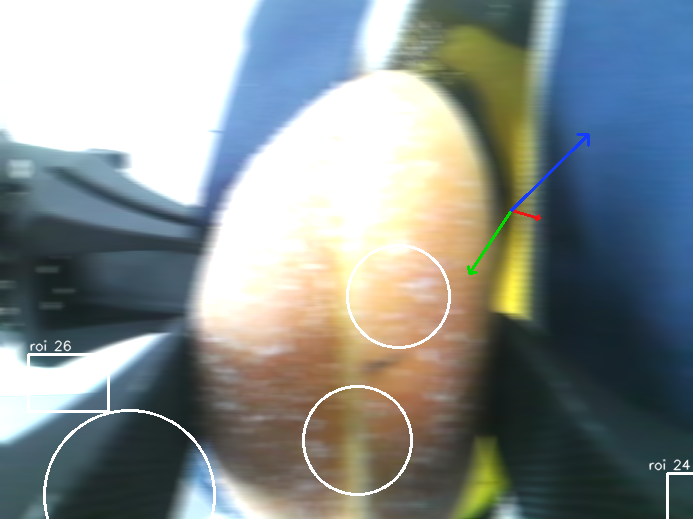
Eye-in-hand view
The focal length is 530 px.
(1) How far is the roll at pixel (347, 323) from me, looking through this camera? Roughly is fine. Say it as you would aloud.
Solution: Nine centimetres.
